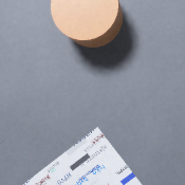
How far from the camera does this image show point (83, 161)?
352 millimetres

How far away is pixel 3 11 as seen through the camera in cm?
36.0

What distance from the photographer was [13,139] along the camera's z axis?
0.36 meters

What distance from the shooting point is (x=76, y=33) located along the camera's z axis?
0.31 metres

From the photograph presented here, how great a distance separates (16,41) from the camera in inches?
14.11
